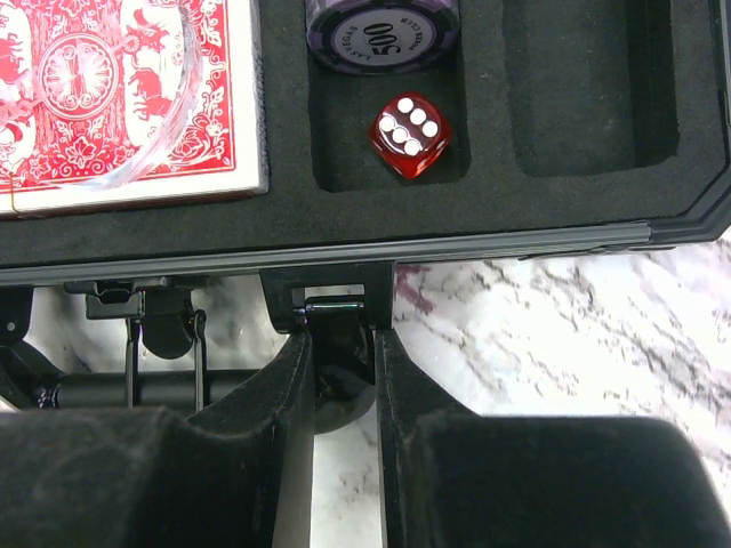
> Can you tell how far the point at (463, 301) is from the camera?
around 16.4 cm
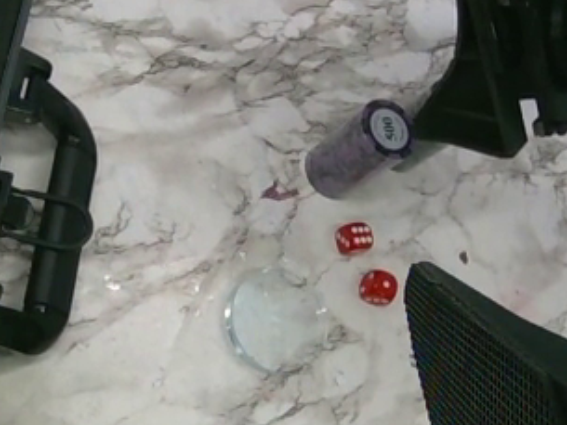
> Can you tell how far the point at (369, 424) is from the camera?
around 44.3 cm
